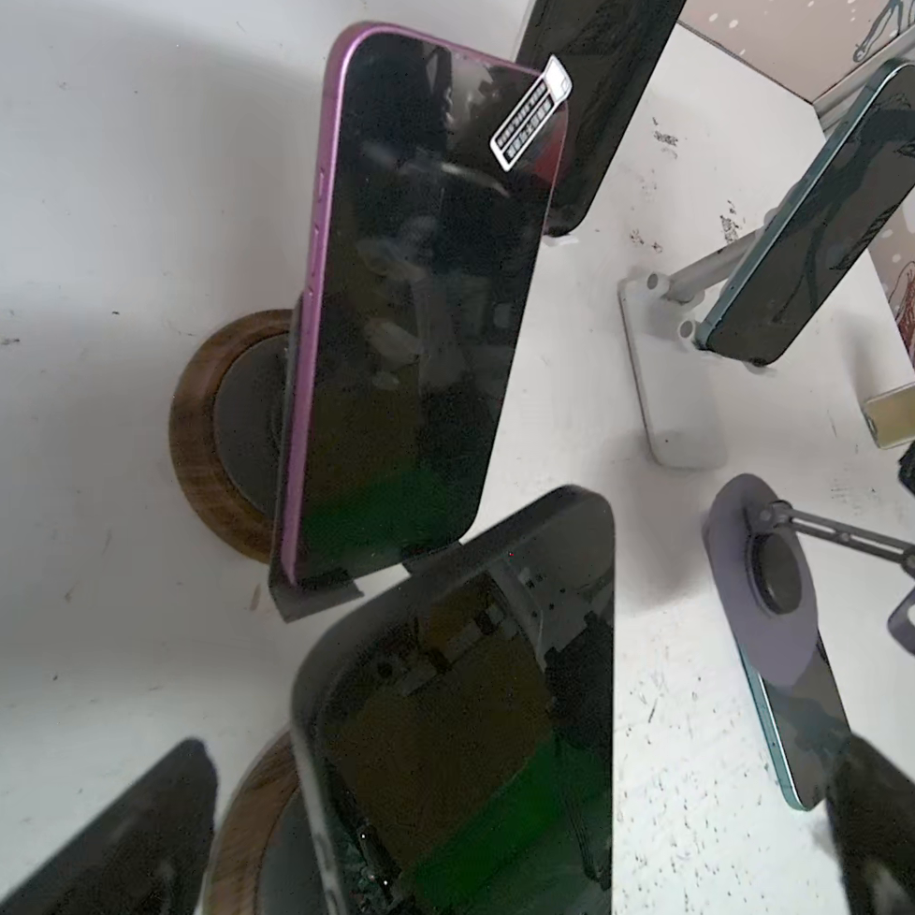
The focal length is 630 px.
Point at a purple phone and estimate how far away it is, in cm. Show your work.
Pixel: (430, 218)
Edge pixels: (387, 565), (452, 45)
Size in the image = √((452 - 387)² + (565 - 45)²) = 524 px
Actual size ≈ 14.2 cm
Distance from the camera = focal length × actual size / size in the image = 630 × 14.2 / 524 = 17.1 cm
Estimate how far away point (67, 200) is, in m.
0.22
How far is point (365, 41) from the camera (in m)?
0.13
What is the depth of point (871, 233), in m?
0.33
